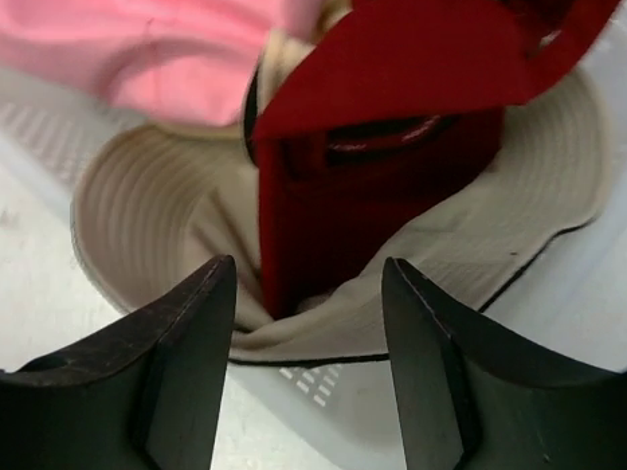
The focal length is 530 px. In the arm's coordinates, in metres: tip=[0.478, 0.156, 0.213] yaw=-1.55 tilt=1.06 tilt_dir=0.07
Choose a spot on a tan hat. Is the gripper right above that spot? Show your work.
Tan hat: pixel (164, 202)
Spot straight below the gripper: (319, 274)
Gap right in the picture ≈ -0.089 m
Gap up in the picture ≈ 0.041 m
Picture right, in the arm's axes = (cos(yaw), sin(yaw)) = (cos(-1.55), sin(-1.55)) = (0.021, -1.000)
Picture up, in the arm's axes = (-sin(yaw), cos(yaw)) = (1.000, 0.021)
Move = gap right · picture right + gap up · picture up = -0.089 · (0.021, -1.000) + 0.041 · (1.000, 0.021) = (0.039, 0.090) m
Target = tip + move = (0.478, 0.156) + (0.039, 0.090) = (0.517, 0.246) m
Distance to move = √(0.039² + 0.090²) = 0.098 m
Lined up (within 0.02 m)? 0.098 ≥ 0.02, so no
